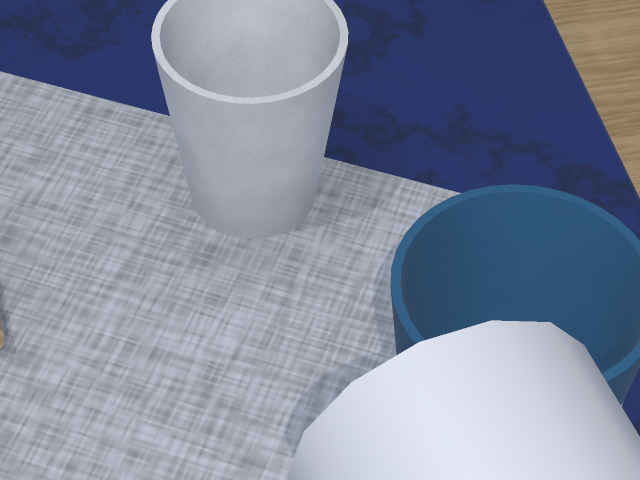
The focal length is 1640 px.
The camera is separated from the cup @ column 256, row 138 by 0.58 m.
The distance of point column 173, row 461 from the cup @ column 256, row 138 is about 0.12 m.
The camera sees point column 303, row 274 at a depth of 0.63 m.
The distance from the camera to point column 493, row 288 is 0.53 m.
